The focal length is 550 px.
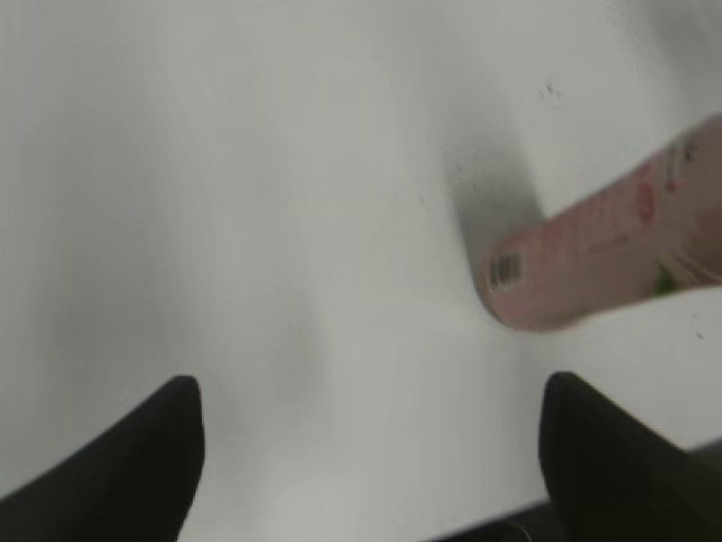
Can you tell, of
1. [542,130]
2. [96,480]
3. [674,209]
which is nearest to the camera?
[96,480]

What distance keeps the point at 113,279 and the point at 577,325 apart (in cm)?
27.2

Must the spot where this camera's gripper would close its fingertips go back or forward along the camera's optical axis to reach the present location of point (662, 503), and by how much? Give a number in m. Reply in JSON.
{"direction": "back", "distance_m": 0.043}

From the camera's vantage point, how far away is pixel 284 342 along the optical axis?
30.1cm

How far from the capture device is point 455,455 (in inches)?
12.09

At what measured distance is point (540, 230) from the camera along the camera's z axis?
0.29 meters

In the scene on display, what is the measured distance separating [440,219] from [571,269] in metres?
0.10

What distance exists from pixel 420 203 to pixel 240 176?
11.0 centimetres

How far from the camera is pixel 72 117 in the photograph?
1.026 feet

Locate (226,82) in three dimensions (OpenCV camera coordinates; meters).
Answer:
(-0.083, -0.104, 0.341)

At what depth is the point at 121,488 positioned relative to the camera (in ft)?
0.27

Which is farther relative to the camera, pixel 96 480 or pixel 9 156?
pixel 9 156

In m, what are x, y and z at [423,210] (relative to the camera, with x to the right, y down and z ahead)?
(0.039, -0.026, 0.345)

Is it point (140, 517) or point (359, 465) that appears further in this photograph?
point (359, 465)

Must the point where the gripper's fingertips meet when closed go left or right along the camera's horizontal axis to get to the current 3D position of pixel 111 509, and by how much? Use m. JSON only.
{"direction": "left", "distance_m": 0.038}

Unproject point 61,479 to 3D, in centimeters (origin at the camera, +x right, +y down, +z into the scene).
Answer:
(-4.3, 3.2, 8.0)

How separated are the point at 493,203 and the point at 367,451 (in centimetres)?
17.1

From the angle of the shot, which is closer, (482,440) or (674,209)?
(674,209)

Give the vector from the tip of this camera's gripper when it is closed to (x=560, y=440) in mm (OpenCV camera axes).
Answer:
(37, 2, -9)

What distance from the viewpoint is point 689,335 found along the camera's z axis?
1.213ft

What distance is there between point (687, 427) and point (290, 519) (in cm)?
25.0

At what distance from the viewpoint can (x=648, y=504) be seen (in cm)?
8.1

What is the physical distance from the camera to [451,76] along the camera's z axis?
381 millimetres

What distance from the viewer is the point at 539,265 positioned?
281 millimetres

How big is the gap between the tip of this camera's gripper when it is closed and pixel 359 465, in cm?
19.0

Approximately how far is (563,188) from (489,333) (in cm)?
11.9

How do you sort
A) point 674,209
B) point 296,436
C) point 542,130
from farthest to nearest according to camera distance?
1. point 542,130
2. point 296,436
3. point 674,209
